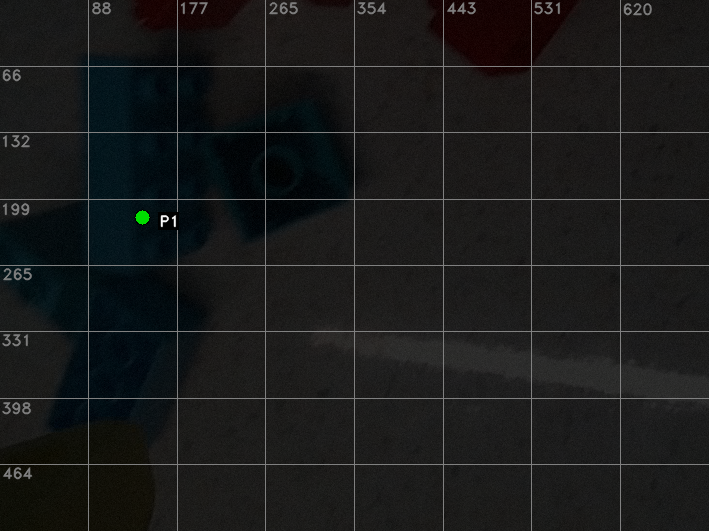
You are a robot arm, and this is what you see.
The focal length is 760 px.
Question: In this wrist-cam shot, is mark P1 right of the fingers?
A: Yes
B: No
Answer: B: No

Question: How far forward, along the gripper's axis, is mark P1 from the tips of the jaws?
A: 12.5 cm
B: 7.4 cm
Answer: A: 12.5 cm

